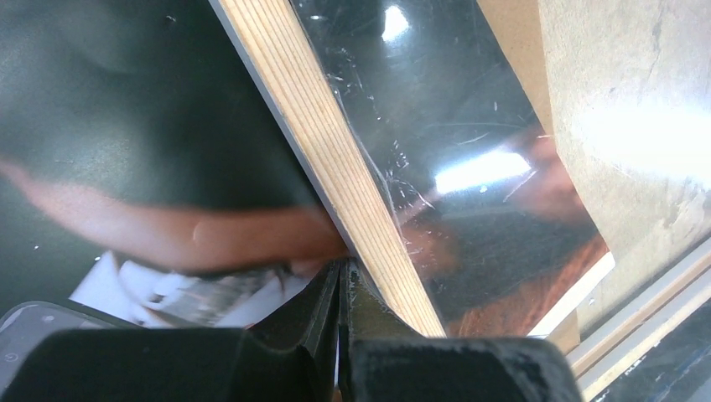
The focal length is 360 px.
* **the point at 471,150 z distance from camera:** 6.1 inches
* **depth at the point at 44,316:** 4.6 inches
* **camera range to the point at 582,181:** 7.7 inches
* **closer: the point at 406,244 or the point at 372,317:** The point at 372,317
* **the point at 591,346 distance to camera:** 9.5 inches
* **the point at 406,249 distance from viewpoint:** 6.3 inches
